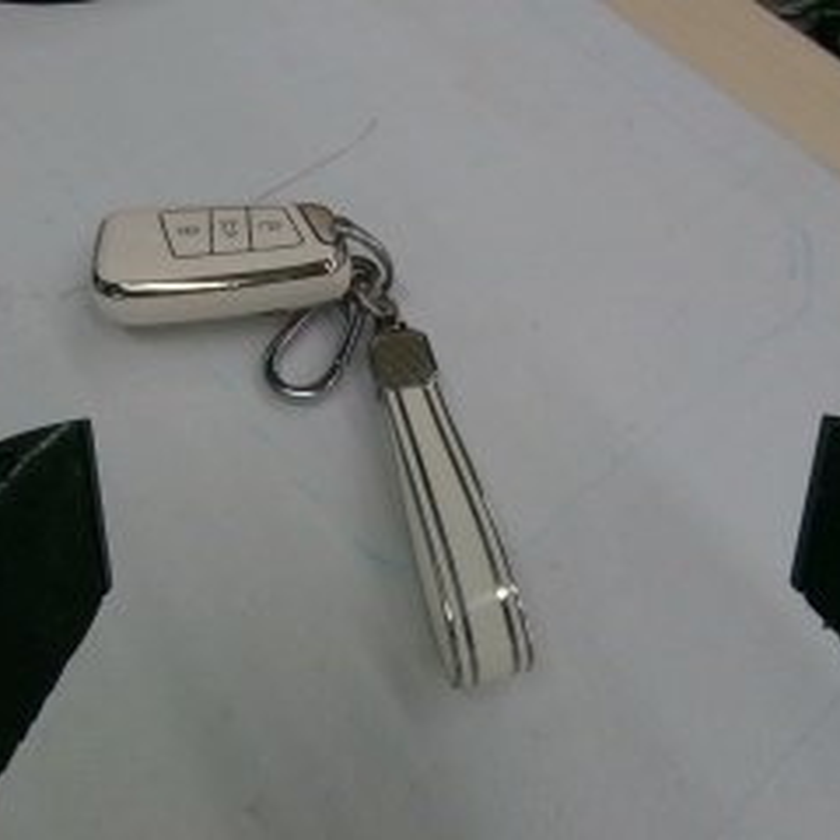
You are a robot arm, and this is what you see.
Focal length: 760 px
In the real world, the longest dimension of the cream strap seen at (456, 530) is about 8.9 centimeters.
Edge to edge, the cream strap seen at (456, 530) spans 1.8 centimeters.
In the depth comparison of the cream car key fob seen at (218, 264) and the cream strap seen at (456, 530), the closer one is the cream strap.
